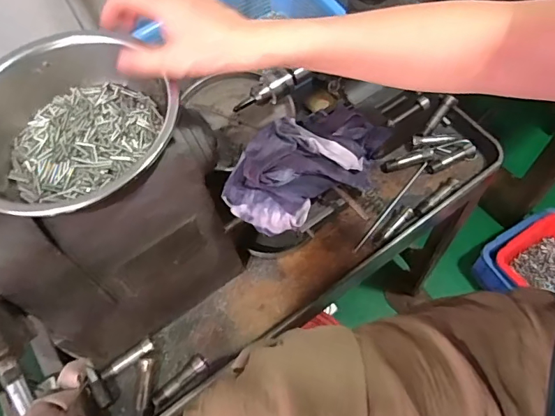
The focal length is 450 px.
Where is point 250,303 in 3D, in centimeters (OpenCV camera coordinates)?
(-3.5, 13.0, 63.5)

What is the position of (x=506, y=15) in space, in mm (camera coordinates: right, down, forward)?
(171, -144, 326)

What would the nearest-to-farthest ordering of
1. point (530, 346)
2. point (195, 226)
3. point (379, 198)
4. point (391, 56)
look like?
point (391, 56) < point (530, 346) < point (195, 226) < point (379, 198)

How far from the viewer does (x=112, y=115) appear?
425mm

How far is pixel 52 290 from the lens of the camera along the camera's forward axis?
45.0 centimetres

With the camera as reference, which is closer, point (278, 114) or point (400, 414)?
point (400, 414)

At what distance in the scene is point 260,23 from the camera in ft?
1.185

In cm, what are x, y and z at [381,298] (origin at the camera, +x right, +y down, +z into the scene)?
(29.7, 25.5, 129.7)

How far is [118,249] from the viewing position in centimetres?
46.4

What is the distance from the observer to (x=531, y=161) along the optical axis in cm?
112.9

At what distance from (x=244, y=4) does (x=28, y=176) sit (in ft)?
1.763

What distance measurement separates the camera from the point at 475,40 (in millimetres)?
331

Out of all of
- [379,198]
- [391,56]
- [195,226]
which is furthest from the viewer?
[379,198]

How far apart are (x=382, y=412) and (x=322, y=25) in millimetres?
306

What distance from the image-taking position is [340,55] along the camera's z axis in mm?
356

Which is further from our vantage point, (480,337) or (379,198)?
(379,198)

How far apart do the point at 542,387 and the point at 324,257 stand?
331mm

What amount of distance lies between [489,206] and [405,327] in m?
1.037

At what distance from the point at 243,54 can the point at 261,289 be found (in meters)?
0.374

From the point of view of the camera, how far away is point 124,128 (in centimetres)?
41.8

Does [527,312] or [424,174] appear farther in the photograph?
[424,174]

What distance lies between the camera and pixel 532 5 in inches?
12.76

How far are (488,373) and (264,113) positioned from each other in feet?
1.198
